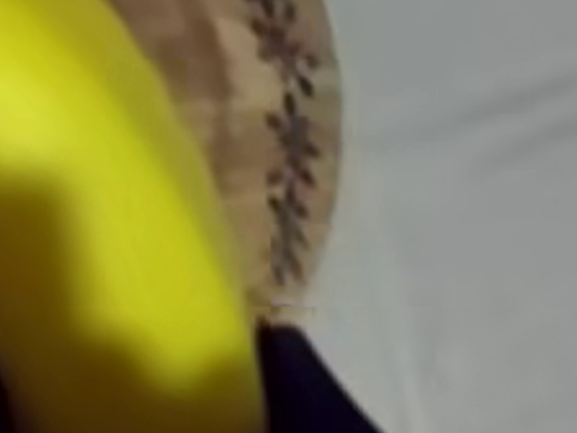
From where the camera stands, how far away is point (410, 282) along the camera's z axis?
17.56 inches

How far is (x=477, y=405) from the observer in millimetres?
476

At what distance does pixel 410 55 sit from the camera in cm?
43.0

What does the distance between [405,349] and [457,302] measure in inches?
1.32

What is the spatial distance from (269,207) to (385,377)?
104mm

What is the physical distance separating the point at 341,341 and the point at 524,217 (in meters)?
0.111

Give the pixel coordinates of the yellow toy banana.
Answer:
(29,163)

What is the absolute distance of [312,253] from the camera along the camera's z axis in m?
0.407

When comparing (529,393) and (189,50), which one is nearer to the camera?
(189,50)

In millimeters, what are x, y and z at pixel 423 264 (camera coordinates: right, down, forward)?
(61, 22, 448)

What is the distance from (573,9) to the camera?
0.471 meters

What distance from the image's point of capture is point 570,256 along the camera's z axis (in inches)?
19.30

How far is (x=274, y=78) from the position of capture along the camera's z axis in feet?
1.286

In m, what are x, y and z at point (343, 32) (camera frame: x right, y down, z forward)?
(0.023, -0.076, 0.414)

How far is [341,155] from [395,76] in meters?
0.043

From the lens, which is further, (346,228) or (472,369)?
(472,369)

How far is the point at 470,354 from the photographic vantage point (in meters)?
0.469

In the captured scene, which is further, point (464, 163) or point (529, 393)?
point (529, 393)
